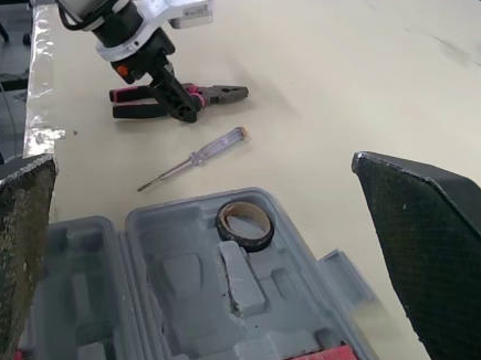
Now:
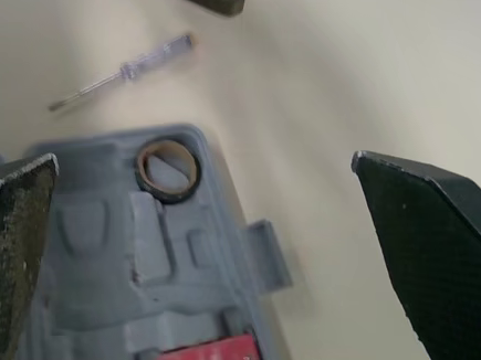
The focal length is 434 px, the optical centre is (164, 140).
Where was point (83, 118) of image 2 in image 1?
[168, 192]
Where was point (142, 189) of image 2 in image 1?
[227, 239]
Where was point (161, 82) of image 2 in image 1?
[224, 165]
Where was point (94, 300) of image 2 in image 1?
[203, 330]
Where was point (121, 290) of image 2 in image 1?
[224, 321]
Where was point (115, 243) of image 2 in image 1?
[212, 284]
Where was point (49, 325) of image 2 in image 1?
[169, 348]
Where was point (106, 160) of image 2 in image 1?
[193, 223]
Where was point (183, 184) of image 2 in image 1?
[260, 234]
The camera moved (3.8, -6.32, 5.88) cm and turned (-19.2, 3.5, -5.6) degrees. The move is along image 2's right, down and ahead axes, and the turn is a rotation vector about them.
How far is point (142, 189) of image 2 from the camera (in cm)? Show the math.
Match in image 1: (227, 239)
Lens distortion: small
Corrected for the turn = (227, 239) rotated by (19.2, -3.5, 5.6) degrees = (196, 96)
Parallax in y = 96 - 189 = -93 px
Pixels from centre = 96 - 140 = -44 px
Depth = (focal length * move down - pixels from centre * move ahead) / parallax = (434 * (-6.32) - (-44) * 5.88) / (-93) = (-2742.88 - (-258.72)) / (-93) = -2484.16 / (-93) = 26.7 cm
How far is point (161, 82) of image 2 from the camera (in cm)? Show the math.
Match in image 1: (224, 165)
Lens distortion: small
Corrected for the turn = (224, 165) rotated by (19.2, -3.5, 5.6) degrees = (203, 22)
Parallax in y = 22 - 82 = -60 px
Pixels from centre = 22 - 140 = -118 px
Depth = (focal length * move down - pixels from centre * move ahead) / parallax = (434 * (-6.32) - (-118) * 5.88) / (-60) = (-2742.88 - (-693.84)) / (-60) = -2049.04 / (-60) = 34.2 cm
